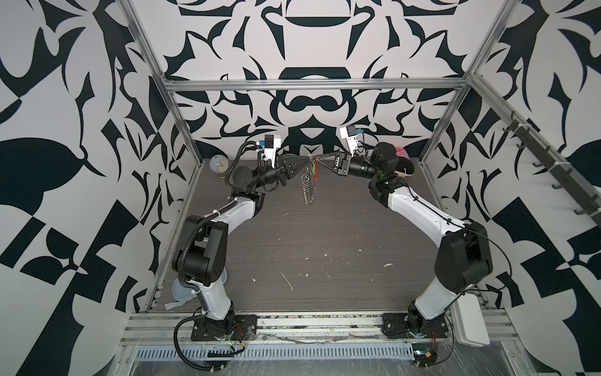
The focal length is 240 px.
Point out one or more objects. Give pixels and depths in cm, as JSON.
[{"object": "aluminium frame", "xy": [173, 84], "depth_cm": 95.1}]
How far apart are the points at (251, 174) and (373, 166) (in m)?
0.339
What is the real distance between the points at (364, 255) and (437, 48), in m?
0.820
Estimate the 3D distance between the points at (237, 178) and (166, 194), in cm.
54.5
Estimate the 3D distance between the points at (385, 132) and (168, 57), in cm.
98.5
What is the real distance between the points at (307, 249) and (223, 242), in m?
0.473
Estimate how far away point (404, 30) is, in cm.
82.4
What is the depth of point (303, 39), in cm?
84.5
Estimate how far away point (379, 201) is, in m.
0.661
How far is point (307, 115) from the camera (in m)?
1.092
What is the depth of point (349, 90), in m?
1.006
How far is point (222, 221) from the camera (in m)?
0.529
